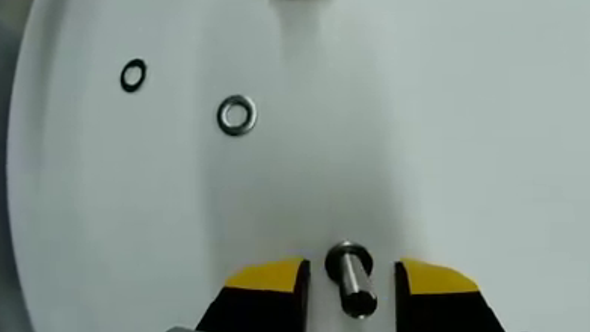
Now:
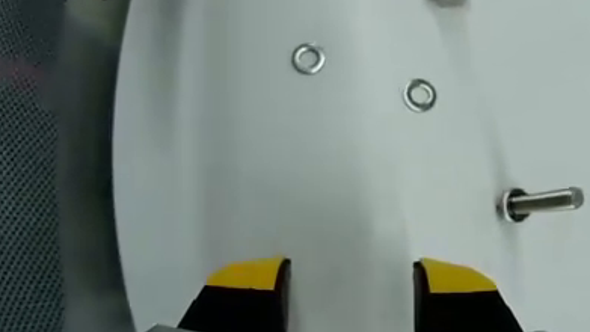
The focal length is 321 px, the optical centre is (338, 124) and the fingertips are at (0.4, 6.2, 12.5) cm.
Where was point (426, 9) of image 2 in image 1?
[270, 4]
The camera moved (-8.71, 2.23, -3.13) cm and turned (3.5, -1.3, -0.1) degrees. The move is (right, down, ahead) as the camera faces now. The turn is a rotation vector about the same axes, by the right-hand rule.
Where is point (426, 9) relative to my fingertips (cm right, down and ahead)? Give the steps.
In image 1: (270, 4)
Lens distortion: small
With the camera's turn undone = (270, 4) rotated by (-3.5, 1.3, 0.1) degrees = (279, 26)
Parallax in x = 279 - 426 = -147 px
Pixels from centre = 279 - 338 = -59 px
Depth = (focal length × move right - pixels from centre × move ahead) / parallax = (321 × (-8.71) - (-59) × (-3.13)) / (-147) = (-2795.91 - 184.67) / (-147) = -2980.58 / (-147) = 20.3 cm
Right of the camera ≈ 5.9 cm
Down from the camera ≈ -7.8 cm
Offset = (right, down, depth) - fingertips = (5.9, -7.8, 20.3) - (0.4, 6.2, 12.5) = (5.5, -14.0, 7.8) cm
Is that point where the fingertips would close? no
